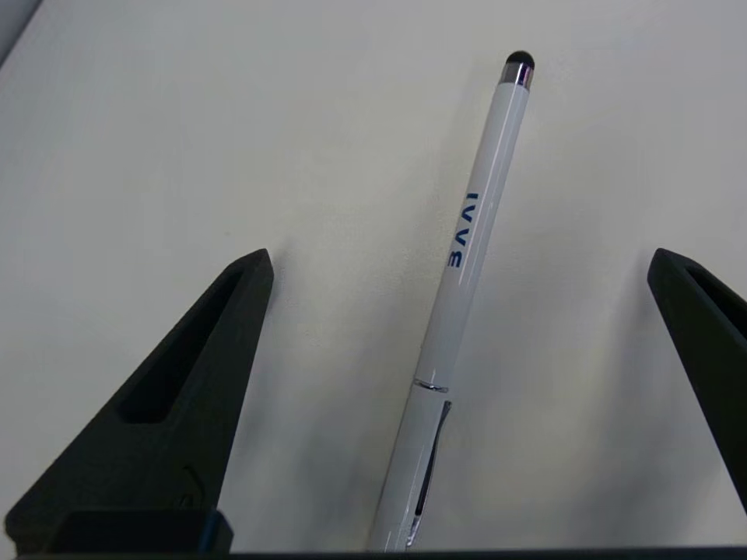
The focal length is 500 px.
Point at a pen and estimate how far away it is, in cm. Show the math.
Location: (468, 257)
Edge pixels: (436, 297), (472, 306)
Apparent span = √((472 − 436)² + (306 − 297)²) = 37 px
Real span ≈ 1.0 cm
Depth = focal length × real span ÷ apparent span = 500 × 1.0 ÷ 37 = 13.5 cm
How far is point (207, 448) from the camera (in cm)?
8.2
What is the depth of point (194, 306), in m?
0.095
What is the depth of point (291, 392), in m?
0.134
